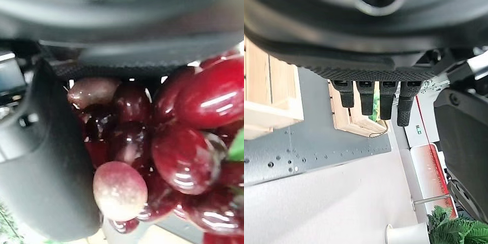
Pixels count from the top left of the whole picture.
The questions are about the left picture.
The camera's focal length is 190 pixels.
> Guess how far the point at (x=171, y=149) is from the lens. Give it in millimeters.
80 mm
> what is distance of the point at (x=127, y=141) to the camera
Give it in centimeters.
8.7 cm
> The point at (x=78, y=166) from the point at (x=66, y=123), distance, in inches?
0.6 in
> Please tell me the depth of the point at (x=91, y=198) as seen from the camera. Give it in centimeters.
7.5 cm
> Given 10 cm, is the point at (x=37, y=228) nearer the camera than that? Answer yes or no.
yes
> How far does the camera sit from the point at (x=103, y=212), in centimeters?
7.5 cm
